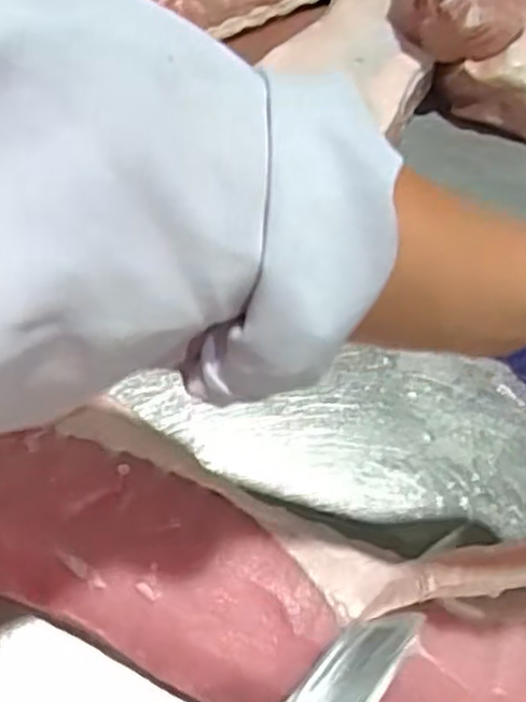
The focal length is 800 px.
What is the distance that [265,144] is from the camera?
252mm

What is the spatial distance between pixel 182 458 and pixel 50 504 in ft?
0.285

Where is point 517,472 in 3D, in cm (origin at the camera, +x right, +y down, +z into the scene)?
(17.6, 8.3, 57.9)

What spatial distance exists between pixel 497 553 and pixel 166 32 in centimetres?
30.5

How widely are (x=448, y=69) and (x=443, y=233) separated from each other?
483 mm

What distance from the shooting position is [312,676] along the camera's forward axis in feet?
1.458

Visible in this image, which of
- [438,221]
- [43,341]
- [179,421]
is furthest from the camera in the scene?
[179,421]

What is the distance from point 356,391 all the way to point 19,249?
39.2 cm

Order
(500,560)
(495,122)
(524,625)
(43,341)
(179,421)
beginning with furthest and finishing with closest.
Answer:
(495,122) → (179,421) → (524,625) → (500,560) → (43,341)

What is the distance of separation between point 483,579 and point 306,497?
15.6cm

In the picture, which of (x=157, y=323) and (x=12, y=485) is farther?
(x=12, y=485)

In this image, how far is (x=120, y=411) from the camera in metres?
0.535

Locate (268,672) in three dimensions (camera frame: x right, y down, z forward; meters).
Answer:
(0.002, 0.175, 0.453)

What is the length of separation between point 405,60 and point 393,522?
0.381 meters

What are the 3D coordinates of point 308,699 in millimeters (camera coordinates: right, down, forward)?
(23, 183, 438)

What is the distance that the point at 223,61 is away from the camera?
254 millimetres

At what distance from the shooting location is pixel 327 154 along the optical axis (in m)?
0.252

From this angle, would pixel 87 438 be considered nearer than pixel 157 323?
No

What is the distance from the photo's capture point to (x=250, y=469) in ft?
1.810

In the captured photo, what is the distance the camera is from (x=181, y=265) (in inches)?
9.60

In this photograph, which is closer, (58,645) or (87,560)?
(87,560)

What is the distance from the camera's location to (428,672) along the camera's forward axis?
0.449 m

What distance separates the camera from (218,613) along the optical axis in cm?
45.7
